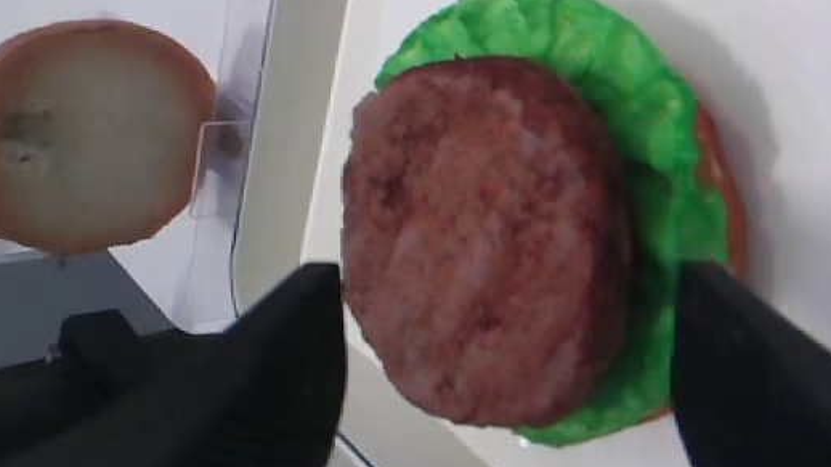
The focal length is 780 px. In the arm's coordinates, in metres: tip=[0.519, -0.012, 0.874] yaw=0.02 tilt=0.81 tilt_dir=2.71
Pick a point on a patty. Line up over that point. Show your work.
Patty: pixel (485, 236)
Where the gripper would land: (731, 250)
Offset right in the picture ~ -0.031 m
Offset up in the picture ~ 0.006 m
Picture right, in the arm's axes = (cos(yaw), sin(yaw)) = (cos(0.02), sin(0.02)) = (1.000, 0.020)
Picture up, in the arm's axes = (-sin(yaw), cos(yaw)) = (-0.020, 1.000)
Move = offset right * picture right + offset up * picture up = -0.031 * (1.000, 0.020) + 0.006 * (-0.020, 1.000) = (-0.031, 0.005) m
Goal = tip + move = (0.519, -0.012) + (-0.031, 0.005) = (0.488, -0.007) m
Length of the move = sqrt((-0.031)**2 + 0.005**2) = 0.031 m
Lined up before moving (within 0.02 m)? 0.031 >= 0.02, so no
